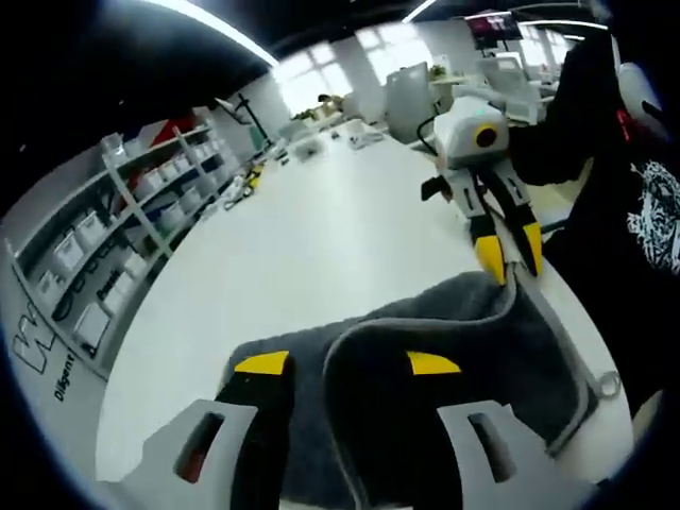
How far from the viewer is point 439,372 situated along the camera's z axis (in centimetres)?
8.3

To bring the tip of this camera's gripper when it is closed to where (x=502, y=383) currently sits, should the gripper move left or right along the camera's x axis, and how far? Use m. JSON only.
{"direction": "right", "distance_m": 0.117}

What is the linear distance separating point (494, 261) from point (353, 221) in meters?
0.257

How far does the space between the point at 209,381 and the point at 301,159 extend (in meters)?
1.024

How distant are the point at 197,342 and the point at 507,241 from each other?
0.494 meters

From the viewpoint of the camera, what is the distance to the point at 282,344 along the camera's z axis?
225 millimetres

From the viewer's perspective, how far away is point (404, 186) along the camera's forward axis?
41.2 cm

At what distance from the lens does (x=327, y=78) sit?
4.169 meters

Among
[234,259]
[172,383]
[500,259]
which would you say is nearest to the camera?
[500,259]

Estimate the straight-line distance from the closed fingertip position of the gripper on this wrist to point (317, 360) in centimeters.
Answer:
8.5

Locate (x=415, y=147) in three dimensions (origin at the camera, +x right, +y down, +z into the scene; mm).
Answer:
(276, -417, 776)

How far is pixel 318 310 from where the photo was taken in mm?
268

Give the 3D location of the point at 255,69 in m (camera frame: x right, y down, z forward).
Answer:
(-2.093, -4.352, 3.665)

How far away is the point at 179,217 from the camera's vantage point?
7.667ft

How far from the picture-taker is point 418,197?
364mm

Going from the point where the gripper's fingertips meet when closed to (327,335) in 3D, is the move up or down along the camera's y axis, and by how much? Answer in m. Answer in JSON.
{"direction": "down", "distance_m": 0.027}

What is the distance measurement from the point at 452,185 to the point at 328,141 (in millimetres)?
1077

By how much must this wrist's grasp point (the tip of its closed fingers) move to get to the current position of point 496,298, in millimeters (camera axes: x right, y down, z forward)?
(131, -14, 33)

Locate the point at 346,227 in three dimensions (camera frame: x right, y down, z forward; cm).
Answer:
(0.4, -4.6, 38.3)

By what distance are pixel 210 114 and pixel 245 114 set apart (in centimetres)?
88.3

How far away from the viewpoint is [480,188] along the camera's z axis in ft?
0.712

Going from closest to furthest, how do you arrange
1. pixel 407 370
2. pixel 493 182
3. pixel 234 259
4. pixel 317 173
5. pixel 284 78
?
pixel 407 370 → pixel 493 182 → pixel 234 259 → pixel 317 173 → pixel 284 78

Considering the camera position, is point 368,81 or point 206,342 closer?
point 206,342

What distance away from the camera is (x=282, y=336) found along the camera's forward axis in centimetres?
24.3

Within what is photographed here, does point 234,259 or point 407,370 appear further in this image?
point 234,259

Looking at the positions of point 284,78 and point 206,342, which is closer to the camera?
point 206,342

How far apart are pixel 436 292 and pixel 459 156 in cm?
13.1
